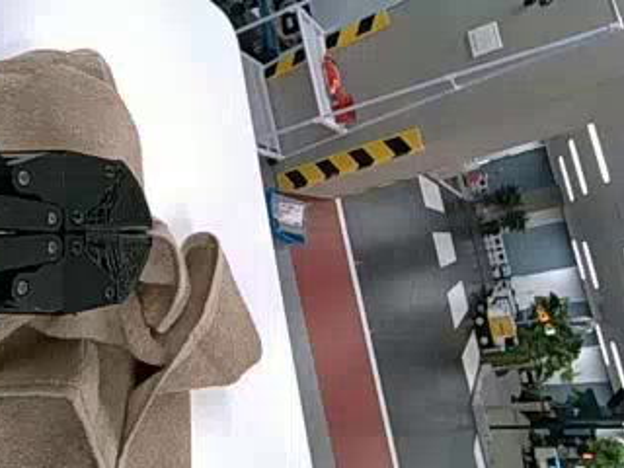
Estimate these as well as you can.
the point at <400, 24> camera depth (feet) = 6.7
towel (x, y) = <211, 342>
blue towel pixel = Not in this picture.
